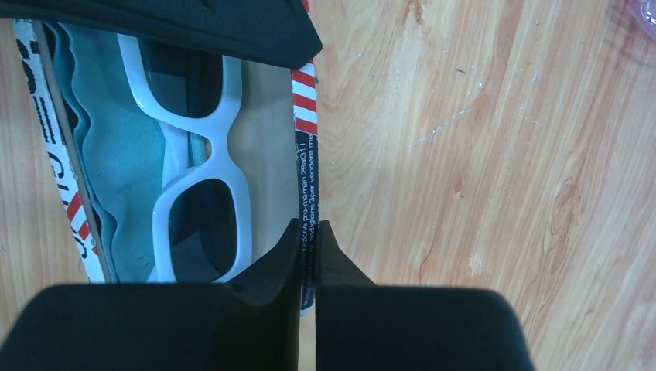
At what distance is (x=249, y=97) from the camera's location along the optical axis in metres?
0.160

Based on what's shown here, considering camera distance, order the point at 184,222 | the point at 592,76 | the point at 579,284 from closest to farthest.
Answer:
the point at 184,222 < the point at 592,76 < the point at 579,284

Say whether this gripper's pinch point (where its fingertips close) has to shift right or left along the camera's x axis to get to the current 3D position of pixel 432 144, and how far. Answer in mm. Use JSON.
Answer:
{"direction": "right", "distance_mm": 71}

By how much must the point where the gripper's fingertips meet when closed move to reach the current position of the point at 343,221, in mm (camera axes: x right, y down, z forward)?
(17, 3, 48)

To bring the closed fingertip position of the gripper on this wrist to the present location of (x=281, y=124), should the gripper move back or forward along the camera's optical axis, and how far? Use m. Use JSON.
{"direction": "forward", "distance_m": 0.020}

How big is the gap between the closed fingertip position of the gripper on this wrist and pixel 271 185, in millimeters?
40

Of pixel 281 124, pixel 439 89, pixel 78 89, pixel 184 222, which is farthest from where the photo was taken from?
pixel 439 89

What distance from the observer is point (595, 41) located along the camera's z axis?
0.213 meters

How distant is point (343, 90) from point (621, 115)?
216mm

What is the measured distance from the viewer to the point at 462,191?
0.217m

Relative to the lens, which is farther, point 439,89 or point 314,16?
point 439,89

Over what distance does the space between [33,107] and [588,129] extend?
1.064ft

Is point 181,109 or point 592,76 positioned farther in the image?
point 592,76

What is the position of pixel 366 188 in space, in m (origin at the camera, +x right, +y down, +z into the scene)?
(0.024, 0.003, 0.196)

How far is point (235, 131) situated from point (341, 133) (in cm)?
5.6

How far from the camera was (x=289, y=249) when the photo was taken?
0.105 m

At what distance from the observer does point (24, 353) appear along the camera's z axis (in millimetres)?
29

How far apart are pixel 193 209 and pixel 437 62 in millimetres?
150

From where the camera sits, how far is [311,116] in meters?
0.117

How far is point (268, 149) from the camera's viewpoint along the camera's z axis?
171 millimetres

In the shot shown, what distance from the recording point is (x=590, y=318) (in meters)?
0.305

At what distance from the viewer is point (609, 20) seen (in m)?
0.211

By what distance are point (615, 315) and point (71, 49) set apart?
0.450 metres

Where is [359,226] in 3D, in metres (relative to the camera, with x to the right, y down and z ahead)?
(0.021, 0.026, 0.202)

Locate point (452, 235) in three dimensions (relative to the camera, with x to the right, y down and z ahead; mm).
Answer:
(86, 35, 226)

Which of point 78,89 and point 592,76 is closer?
point 78,89

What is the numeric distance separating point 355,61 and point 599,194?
0.753ft
